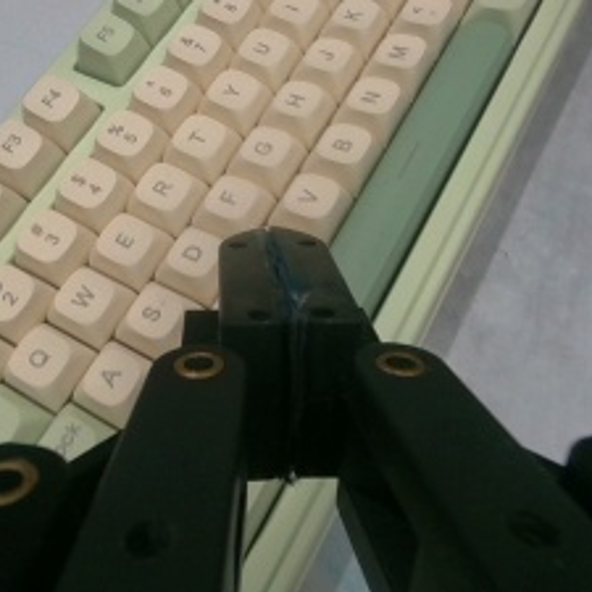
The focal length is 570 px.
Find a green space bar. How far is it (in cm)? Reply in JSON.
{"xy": [422, 159], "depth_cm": 15.1}
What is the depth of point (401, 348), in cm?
8.3
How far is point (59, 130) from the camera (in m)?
0.17
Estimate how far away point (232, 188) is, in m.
0.15
